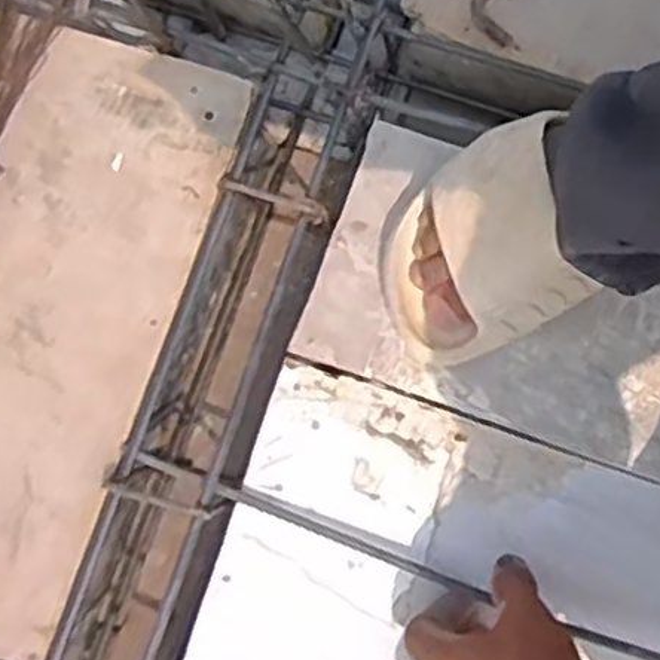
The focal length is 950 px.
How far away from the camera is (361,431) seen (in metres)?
0.648

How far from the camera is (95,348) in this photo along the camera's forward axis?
2.199ft

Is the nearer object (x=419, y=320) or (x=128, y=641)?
(x=419, y=320)

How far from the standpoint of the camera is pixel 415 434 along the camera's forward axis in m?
0.645

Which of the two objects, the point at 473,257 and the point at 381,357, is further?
the point at 381,357

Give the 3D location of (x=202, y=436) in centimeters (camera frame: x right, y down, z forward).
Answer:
(-9.0, 7.5, 74.8)

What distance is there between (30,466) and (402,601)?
25.4cm

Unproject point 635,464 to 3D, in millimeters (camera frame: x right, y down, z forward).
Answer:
(203, 88, 630)

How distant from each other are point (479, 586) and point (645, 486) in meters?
0.126

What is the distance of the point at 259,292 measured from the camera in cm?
75.5

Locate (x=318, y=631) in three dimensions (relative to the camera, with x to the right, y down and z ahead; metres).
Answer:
(-0.003, 0.185, 0.642)

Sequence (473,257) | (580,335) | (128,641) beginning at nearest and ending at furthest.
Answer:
(473,257) < (580,335) < (128,641)

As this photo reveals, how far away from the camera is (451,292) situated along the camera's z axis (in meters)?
0.609

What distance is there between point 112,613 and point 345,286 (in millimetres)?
286

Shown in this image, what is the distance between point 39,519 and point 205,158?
25.3 centimetres

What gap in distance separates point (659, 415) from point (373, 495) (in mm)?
196

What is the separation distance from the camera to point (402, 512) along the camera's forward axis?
63.8cm

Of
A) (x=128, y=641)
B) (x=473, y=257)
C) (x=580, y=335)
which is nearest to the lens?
(x=473, y=257)

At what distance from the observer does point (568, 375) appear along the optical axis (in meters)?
0.639

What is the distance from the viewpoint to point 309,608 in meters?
0.642

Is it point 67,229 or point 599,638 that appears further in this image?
point 67,229

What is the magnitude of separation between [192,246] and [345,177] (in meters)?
0.153

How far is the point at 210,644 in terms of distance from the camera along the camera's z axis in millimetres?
644
